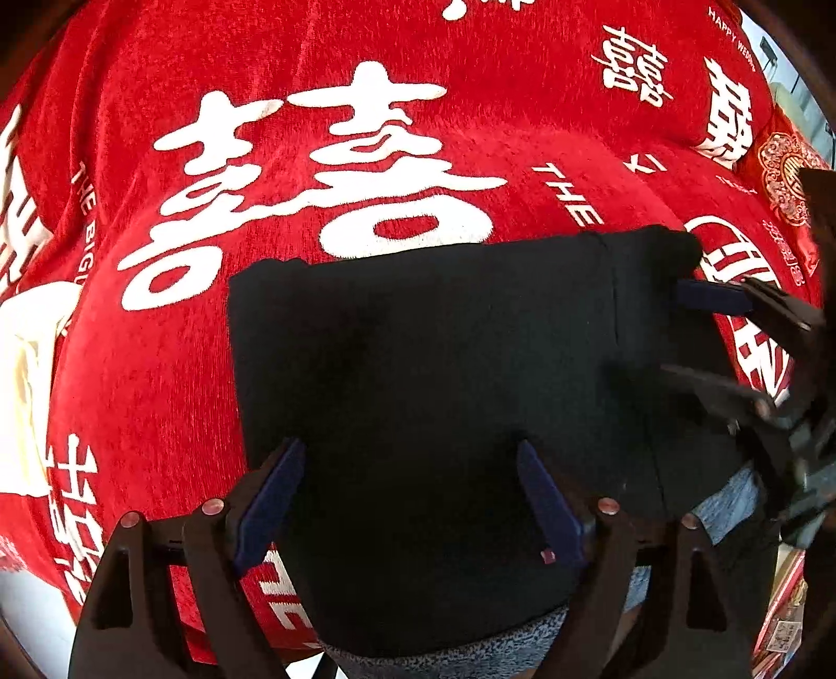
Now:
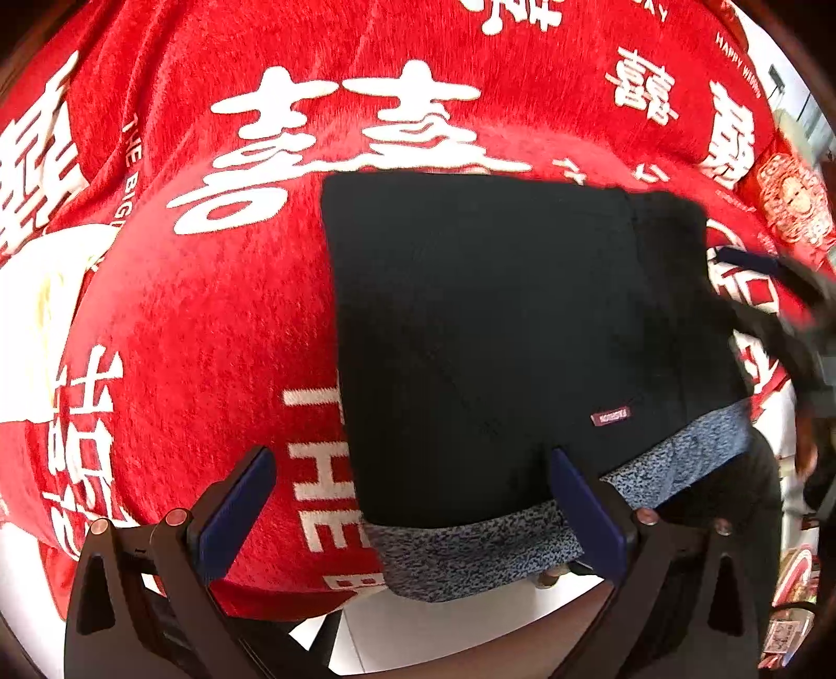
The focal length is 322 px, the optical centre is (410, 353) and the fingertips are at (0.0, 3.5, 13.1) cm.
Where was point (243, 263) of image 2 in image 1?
[182, 353]
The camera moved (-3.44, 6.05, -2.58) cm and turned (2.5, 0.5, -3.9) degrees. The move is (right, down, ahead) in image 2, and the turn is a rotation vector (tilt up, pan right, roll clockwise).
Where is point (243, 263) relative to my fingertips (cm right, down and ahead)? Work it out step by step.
Match in image 1: (182, 353)
Lens distortion: too large to triangulate
Depth by eye ≈ 19.8 cm
Right of the camera ≈ -11.8 cm
Down from the camera ≈ -6.4 cm
From the fingertips = (right, down, depth) − fingertips = (-11.8, -6.4, 19.8) − (0.0, 3.5, 13.1) = (-11.8, -9.9, 6.7) cm
Between the fingers? no
